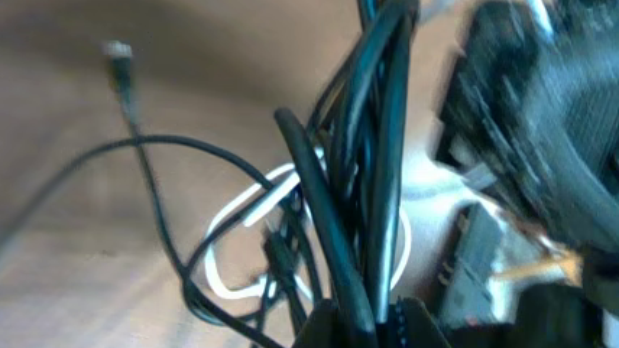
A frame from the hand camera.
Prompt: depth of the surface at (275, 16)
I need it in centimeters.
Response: 46

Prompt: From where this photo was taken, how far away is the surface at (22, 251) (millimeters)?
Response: 277

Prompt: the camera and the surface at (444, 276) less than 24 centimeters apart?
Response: No.

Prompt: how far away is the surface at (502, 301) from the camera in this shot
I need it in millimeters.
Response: 524

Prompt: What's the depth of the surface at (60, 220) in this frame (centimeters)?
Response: 29

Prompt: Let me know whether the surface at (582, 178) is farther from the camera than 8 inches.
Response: No.

